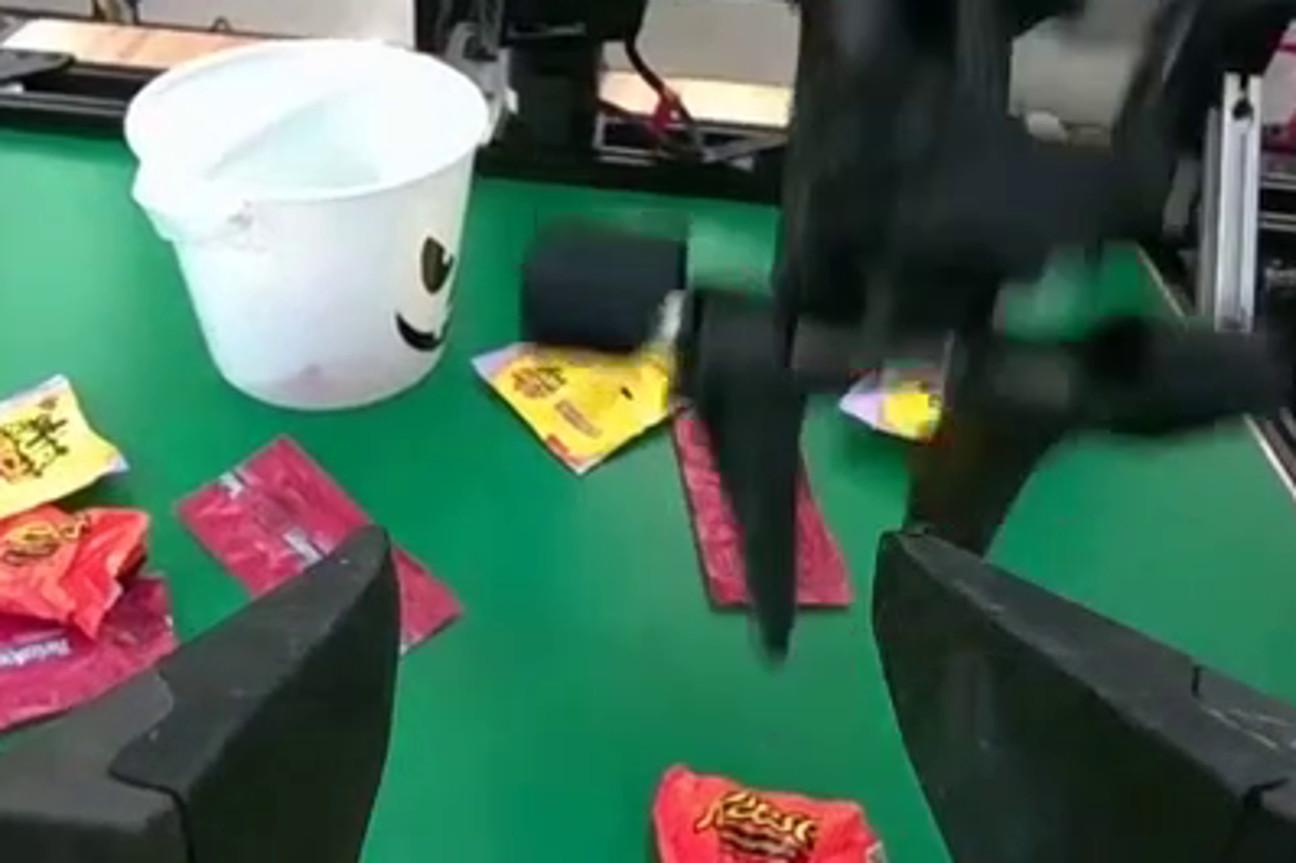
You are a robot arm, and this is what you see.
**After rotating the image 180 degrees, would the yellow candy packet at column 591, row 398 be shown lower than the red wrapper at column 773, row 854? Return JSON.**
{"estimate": "yes"}

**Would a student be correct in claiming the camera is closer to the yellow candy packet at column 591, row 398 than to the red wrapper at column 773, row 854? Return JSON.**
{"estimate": "no"}

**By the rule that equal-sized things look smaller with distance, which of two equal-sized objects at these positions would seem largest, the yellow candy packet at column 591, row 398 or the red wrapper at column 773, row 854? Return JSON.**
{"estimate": "the red wrapper"}

